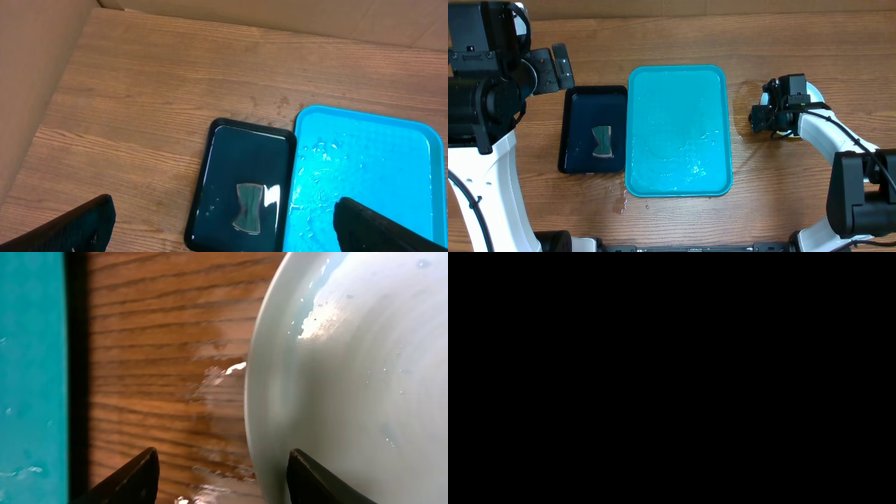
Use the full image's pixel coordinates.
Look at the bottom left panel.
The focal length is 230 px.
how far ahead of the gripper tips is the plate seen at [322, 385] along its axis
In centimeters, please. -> Approx. 1.7 centimeters.
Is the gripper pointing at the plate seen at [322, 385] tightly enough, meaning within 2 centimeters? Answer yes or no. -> No
